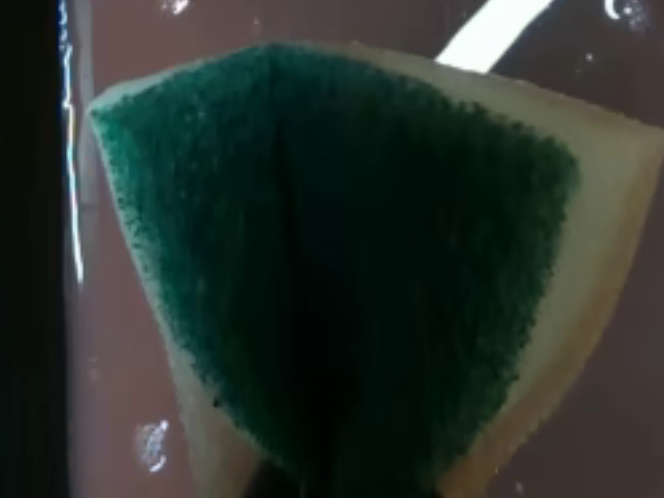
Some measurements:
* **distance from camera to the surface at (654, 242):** 20.7 cm
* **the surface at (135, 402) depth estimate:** 22.4 cm
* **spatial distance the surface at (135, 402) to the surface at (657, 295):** 13.1 cm
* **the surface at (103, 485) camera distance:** 22.6 cm
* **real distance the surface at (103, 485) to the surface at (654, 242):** 14.9 cm
